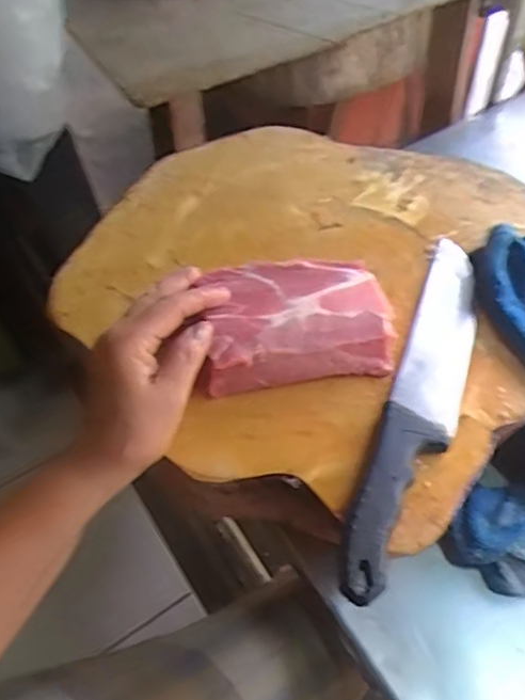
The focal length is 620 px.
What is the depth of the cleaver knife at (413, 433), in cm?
45.3
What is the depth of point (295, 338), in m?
0.440
